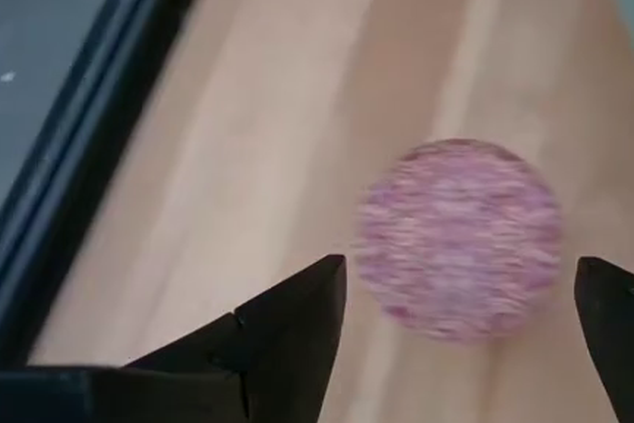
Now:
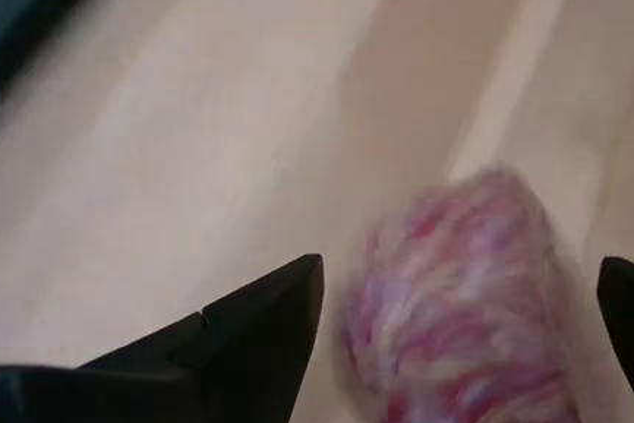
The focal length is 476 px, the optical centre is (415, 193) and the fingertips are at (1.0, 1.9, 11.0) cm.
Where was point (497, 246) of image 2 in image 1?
[468, 209]
